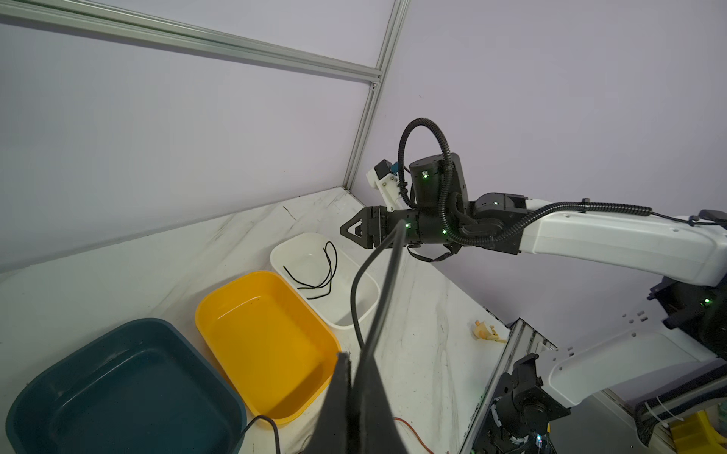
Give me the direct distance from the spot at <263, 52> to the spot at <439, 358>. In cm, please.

~72.9 centimeters

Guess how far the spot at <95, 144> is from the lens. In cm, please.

~45.1 centimeters

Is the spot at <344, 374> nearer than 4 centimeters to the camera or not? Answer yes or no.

no

